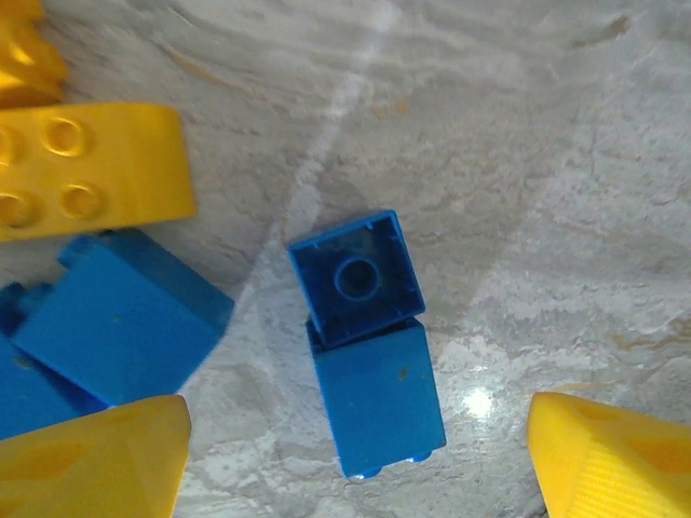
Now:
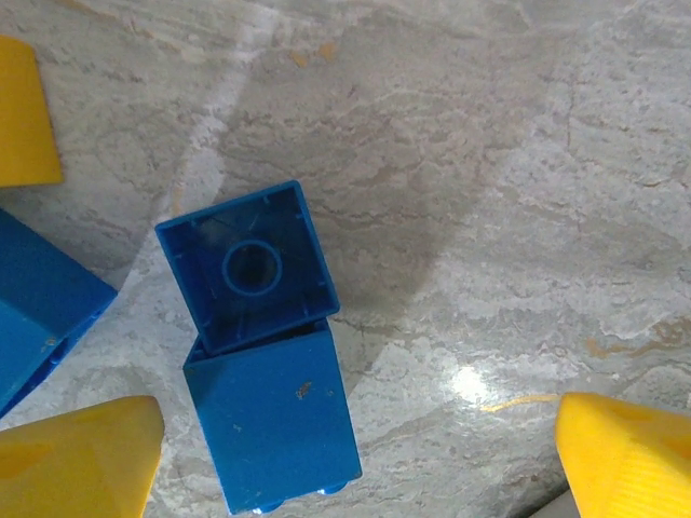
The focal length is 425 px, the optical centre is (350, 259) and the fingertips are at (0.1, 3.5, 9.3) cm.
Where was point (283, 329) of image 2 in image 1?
[383, 326]
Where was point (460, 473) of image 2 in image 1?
[511, 453]
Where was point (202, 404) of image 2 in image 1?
[325, 385]
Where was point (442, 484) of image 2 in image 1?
[496, 463]
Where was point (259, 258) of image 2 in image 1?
[362, 271]
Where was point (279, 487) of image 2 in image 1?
[381, 454]
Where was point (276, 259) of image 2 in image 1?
[376, 272]
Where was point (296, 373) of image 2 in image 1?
[397, 361]
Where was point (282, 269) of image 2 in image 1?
[380, 279]
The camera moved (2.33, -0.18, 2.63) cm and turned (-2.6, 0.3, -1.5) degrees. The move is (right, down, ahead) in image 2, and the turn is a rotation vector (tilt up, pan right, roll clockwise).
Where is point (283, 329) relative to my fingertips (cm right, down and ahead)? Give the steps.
In image 1: (383, 326)
Lens distortion: small
Without the rotation = (383, 326) rotated by (2.6, -0.3, 1.5) degrees = (379, 307)
Disparity in x = 379 - 283 = 96 px
Pixels from centre = 379 - 350 = 29 px
Depth = (focal length * move right - pixels from centre * move ahead) / disparity = (425 * 2.33 - 29 * 2.63) / 96 = (990.25 - 76.27) / 96 = 913.98 / 96 = 9.5 cm
Right of the camera = (x - centre x) * depth / focal length = (283 - 350) * 9.5 / 425 = -1.5 cm
Down from the camera = (y - centre y) * depth / focal length = (329 - 259) * 9.5 / 425 = 1.6 cm
Offset = (right, down, depth) - fingertips = (-1.5, 1.6, 9.5) - (0.1, 3.5, 9.3) = (-1.6, -1.9, 0.2) cm
Between the fingers? maybe
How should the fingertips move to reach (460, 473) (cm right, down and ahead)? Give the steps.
In image 1: (511, 453)
Lens distortion: small
Without the rotation = (511, 453) rotated by (2.6, -0.3, 1.5) degrees = (501, 434)
Disparity in x = 501 - 460 = 41 px
Pixels from centre = 501 - 350 = 151 px
Depth = (focal length * move right - pixels from centre * move ahead) / disparity = (425 * 2.33 - 151 * 2.63) / 41 = (990.25 - 397.13) / 41 = 593.12 / 41 = 14.5 cm
Right of the camera = (x - centre x) * depth / focal length = (460 - 350) * 14.5 / 425 = 3.8 cm
Down from the camera = (y - centre y) * depth / focal length = (473 - 259) * 14.5 / 425 = 7.3 cm
Offset = (right, down, depth) - fingertips = (3.8, 7.3, 14.5) - (0.1, 3.5, 9.3) = (3.7, 3.8, 5.2) cm
Between the fingers? no
